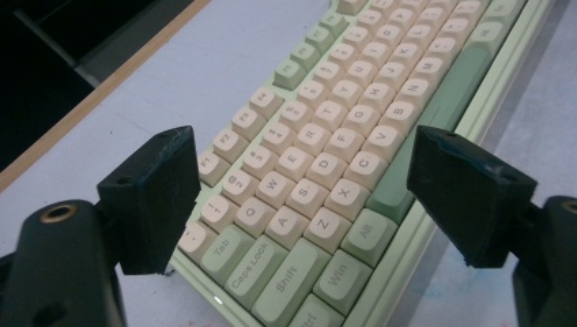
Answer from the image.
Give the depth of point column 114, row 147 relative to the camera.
About 29.5 cm.
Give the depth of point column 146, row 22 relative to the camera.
About 154.8 cm.
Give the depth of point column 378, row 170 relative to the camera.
About 14.9 cm.
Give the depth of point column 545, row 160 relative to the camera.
About 15.1 cm.
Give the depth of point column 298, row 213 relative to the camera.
About 15.2 cm.
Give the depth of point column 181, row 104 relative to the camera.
About 29.8 cm.
